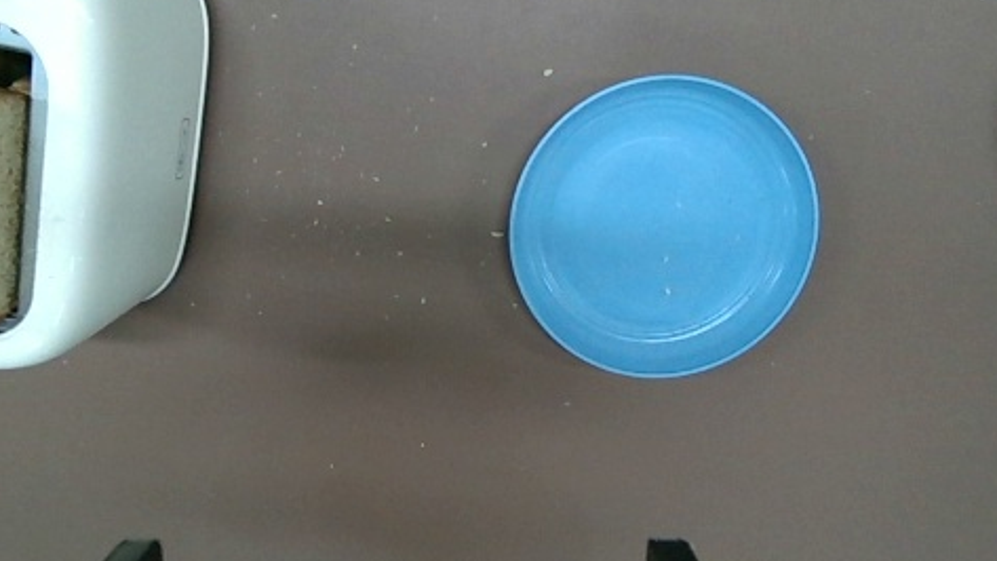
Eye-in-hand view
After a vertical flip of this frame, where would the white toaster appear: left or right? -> Left
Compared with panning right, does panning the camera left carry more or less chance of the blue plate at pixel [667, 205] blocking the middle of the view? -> Less
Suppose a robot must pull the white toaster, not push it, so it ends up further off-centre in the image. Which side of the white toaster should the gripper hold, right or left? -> Left
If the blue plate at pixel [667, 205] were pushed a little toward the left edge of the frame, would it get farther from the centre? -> No
